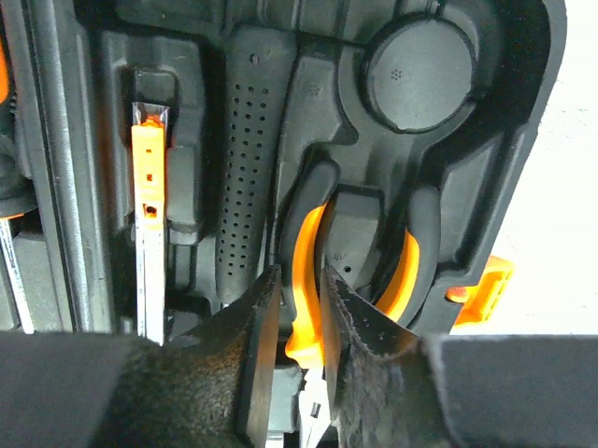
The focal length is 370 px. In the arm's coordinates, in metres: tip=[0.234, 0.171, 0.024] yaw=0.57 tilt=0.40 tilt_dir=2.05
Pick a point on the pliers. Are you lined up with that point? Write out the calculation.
Pliers: pixel (404, 270)
Where the gripper would land: (300, 273)
Offset right in the picture: about 0.038 m
Offset up in the picture: about 0.010 m
Picture right, in the arm's axes = (cos(yaw), sin(yaw)) = (cos(0.57), sin(0.57)) = (0.842, 0.540)
Picture up, in the arm's axes = (-sin(yaw), cos(yaw)) = (-0.540, 0.842)
Move = offset right * picture right + offset up * picture up = 0.038 * (0.842, 0.540) + 0.010 * (-0.540, 0.842) = (0.027, 0.029) m
Target = tip + move = (0.234, 0.171) + (0.027, 0.029) = (0.261, 0.200) m
Distance to move = sqrt(0.027^2 + 0.029^2) = 0.040 m
Lined up (within 0.02 m)? 0.040 >= 0.02, so no
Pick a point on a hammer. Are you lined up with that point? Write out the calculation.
Hammer: pixel (245, 160)
Where the gripper would land: (300, 273)
Offset right in the picture: about -0.019 m
Offset up in the picture: about 0.048 m
Picture right, in the arm's axes = (cos(yaw), sin(yaw)) = (cos(0.57), sin(0.57)) = (0.842, 0.540)
Picture up, in the arm's axes = (-sin(yaw), cos(yaw)) = (-0.540, 0.842)
Move = offset right * picture right + offset up * picture up = -0.019 * (0.842, 0.540) + 0.048 * (-0.540, 0.842) = (-0.042, 0.030) m
Target = tip + move = (0.234, 0.171) + (-0.042, 0.030) = (0.192, 0.201) m
Distance to move = sqrt((-0.042)^2 + 0.030^2) = 0.052 m
Lined up (within 0.02 m)? 0.052 >= 0.02, so no
